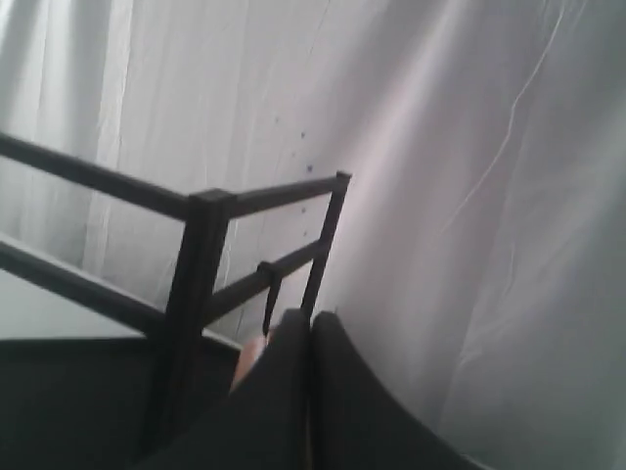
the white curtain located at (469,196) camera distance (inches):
25
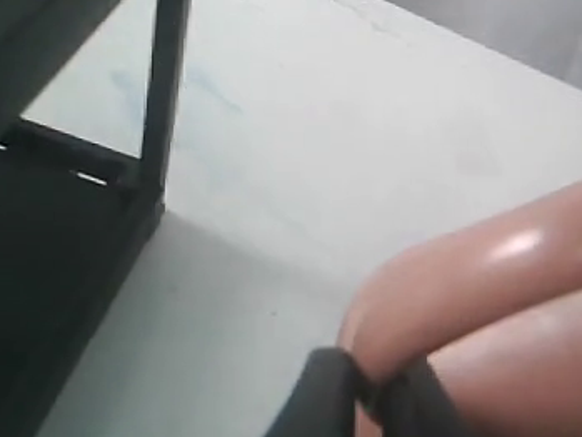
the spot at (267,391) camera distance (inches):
14
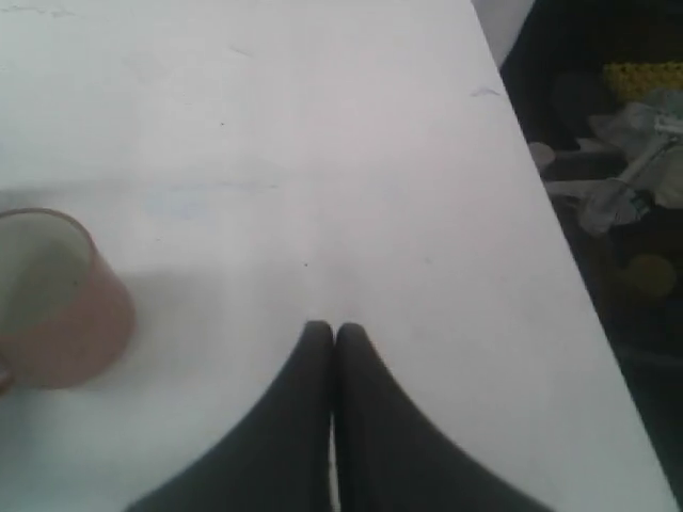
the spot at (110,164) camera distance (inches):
18
